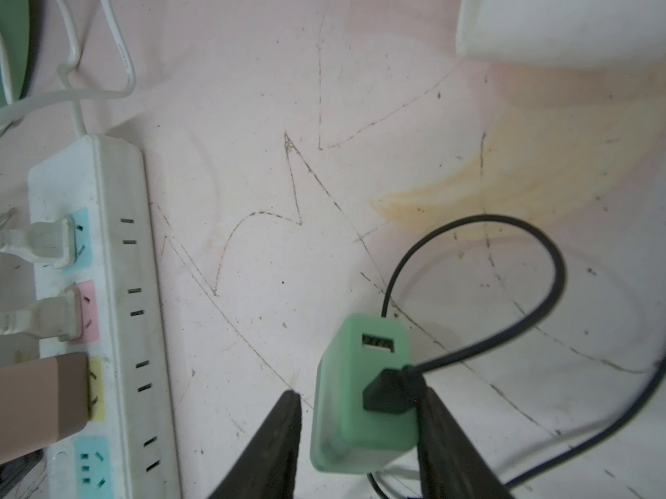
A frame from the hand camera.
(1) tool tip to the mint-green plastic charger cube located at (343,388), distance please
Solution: Around 1.8 cm.
